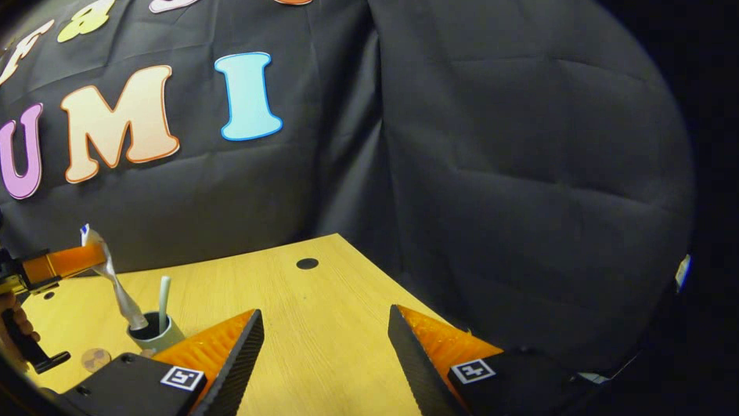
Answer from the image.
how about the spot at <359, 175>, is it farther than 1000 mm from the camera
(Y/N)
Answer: N
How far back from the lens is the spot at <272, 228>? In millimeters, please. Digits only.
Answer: 702
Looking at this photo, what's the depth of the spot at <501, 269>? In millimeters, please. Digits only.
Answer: 600
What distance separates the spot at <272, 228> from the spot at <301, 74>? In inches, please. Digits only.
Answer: 21.1
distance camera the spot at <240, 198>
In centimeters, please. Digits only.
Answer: 62.8
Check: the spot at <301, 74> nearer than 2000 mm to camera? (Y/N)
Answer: Y
